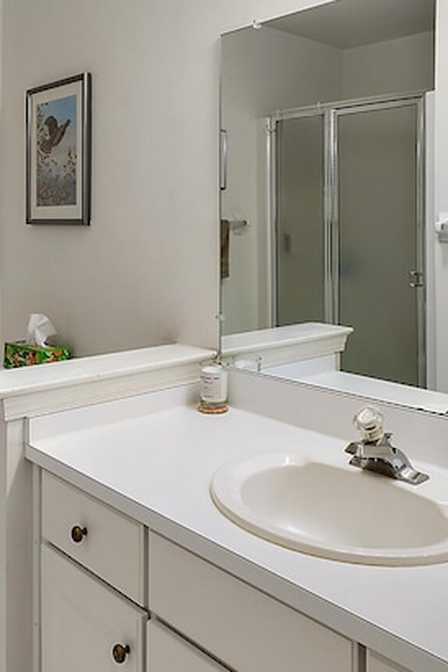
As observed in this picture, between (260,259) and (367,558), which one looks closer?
(367,558)

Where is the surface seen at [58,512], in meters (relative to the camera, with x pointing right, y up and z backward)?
(-0.34, -0.34, -1.50)

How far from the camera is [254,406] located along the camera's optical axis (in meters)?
1.83

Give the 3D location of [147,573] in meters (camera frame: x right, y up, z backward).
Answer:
(-0.13, -0.39, -1.27)

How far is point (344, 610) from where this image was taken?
0.93m

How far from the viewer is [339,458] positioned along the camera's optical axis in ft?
4.78

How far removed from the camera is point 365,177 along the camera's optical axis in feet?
5.02

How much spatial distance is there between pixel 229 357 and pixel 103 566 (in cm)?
68

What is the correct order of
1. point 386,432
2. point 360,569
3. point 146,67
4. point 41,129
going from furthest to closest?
1. point 41,129
2. point 146,67
3. point 386,432
4. point 360,569

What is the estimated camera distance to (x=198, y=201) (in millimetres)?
1943

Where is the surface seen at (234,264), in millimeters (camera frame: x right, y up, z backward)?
(27, 199, -1863)

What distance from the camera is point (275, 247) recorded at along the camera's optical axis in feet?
5.77

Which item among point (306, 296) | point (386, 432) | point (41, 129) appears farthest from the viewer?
point (41, 129)

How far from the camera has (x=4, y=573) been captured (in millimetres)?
1589

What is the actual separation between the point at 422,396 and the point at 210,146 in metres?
0.87

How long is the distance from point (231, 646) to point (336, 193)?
0.94 metres

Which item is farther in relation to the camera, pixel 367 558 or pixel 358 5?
pixel 358 5

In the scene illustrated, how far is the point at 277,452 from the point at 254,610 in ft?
1.40

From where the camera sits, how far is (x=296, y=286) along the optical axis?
5.64 feet

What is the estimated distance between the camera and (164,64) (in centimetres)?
199

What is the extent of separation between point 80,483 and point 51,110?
5.10ft

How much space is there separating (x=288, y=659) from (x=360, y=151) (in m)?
0.99

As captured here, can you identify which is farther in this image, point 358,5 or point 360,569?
point 358,5
